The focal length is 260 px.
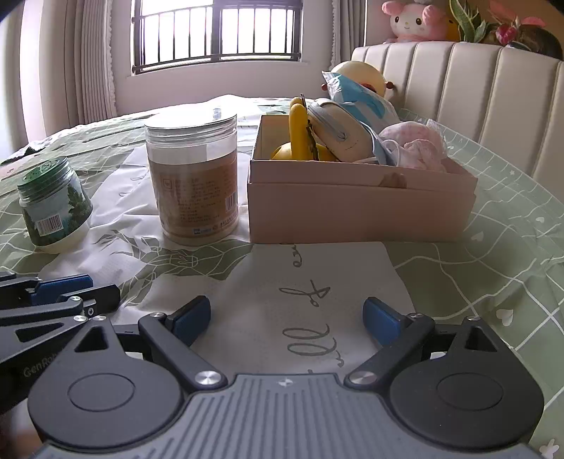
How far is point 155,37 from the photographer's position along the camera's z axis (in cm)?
147.9

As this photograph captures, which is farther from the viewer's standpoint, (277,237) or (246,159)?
(246,159)

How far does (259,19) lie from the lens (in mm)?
1592

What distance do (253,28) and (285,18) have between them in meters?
0.283

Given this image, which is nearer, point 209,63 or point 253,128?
point 253,128

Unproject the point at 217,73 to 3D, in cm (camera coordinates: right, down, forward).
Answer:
(-54.0, -129.5, 174.3)

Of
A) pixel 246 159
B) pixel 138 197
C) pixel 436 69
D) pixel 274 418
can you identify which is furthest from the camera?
pixel 436 69

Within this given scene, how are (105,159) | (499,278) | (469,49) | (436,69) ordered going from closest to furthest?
(499,278) → (105,159) → (469,49) → (436,69)

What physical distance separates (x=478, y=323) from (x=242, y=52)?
2293 millimetres

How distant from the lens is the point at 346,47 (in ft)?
5.360

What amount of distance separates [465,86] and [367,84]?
352mm

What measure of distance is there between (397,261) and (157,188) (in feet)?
0.635

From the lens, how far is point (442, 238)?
20.9cm

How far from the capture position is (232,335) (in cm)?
13.3

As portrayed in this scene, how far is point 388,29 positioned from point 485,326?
1593 millimetres

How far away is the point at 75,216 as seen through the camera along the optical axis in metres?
0.196

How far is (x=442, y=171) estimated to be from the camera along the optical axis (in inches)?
8.01

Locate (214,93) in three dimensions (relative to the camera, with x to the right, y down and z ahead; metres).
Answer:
(-0.567, -1.150, 1.821)

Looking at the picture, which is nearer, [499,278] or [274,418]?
[274,418]

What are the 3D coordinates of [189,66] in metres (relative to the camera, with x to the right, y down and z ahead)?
(-0.756, -1.347, 1.658)

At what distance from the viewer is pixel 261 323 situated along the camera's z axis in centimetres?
14.0

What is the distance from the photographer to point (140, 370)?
0.052m

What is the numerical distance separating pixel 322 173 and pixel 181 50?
87.61 inches
